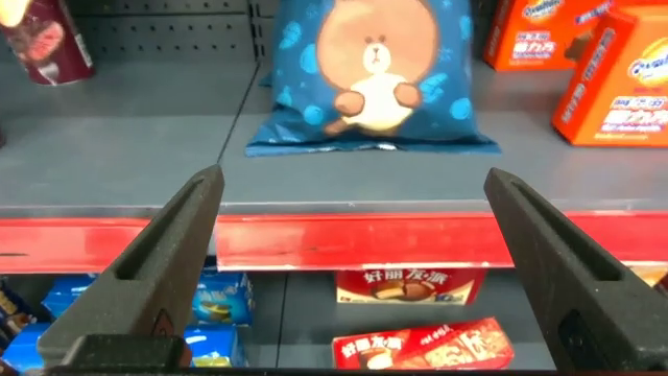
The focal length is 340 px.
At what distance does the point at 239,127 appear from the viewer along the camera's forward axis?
332 millimetres

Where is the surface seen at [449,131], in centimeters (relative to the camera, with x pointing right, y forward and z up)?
(10.0, 29.5, 4.9)

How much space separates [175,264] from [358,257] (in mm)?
182

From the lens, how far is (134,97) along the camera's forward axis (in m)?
0.385

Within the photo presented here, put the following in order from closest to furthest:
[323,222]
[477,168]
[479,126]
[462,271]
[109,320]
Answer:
[109,320], [323,222], [477,168], [479,126], [462,271]

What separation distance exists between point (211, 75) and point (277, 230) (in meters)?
0.284

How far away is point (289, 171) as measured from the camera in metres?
0.277

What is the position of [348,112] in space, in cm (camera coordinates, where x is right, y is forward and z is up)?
(1.2, 28.0, 6.2)

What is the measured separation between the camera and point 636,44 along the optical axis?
24.8 cm

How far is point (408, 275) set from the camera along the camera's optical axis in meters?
0.609

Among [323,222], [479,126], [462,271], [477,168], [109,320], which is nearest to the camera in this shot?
[109,320]

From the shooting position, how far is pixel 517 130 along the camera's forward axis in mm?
324

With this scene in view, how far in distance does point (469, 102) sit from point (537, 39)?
8.63 inches

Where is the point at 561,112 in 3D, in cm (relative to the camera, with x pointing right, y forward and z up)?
(20.9, 31.1, 6.9)

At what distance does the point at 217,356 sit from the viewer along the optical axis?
46.8cm

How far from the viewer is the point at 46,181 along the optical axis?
26.7cm

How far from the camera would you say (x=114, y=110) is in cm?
36.0

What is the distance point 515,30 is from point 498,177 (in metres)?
0.385

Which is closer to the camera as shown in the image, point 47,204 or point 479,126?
point 47,204

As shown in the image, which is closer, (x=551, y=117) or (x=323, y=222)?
(x=323, y=222)

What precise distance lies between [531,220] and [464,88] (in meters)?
0.216

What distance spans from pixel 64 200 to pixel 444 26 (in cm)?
32.1
